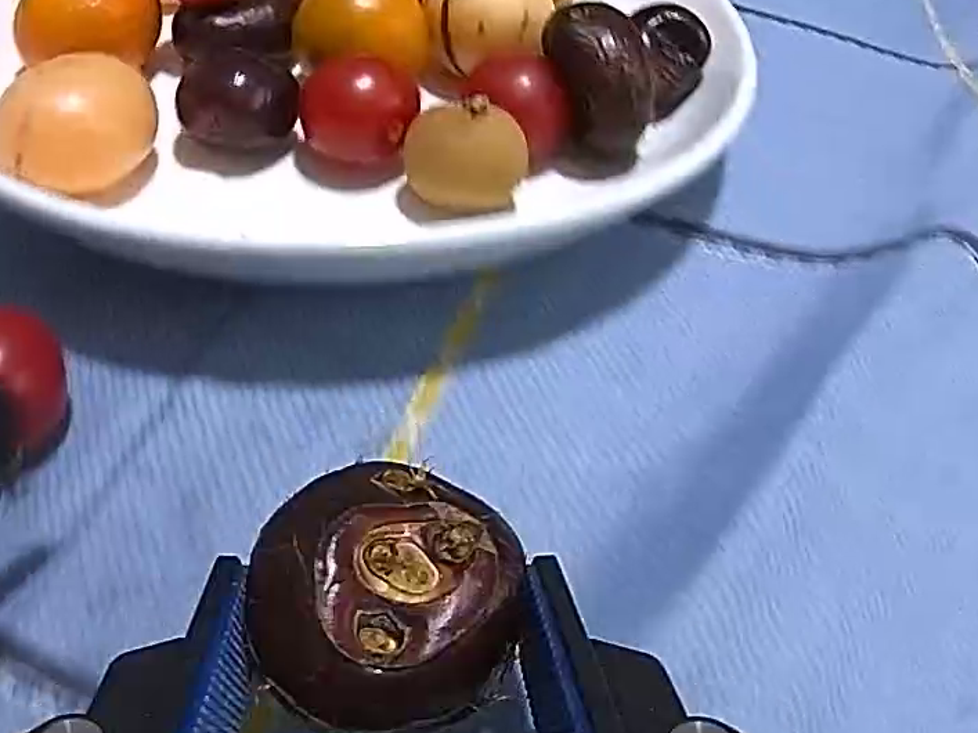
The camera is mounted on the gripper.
If you measured both the dark purple-brown fruit located at (x=381, y=574) and the red tomato located at (x=357, y=107), which would turn out narrower? Answer: the red tomato
Which is it for the red tomato located at (x=357, y=107) to reach the dark purple-brown fruit located at (x=381, y=574): farther from the camera, or closer to it? Answer: closer
Answer down or up: on screen, which way is the red tomato located at (x=357, y=107) from the dark purple-brown fruit located at (x=381, y=574)? Answer: up
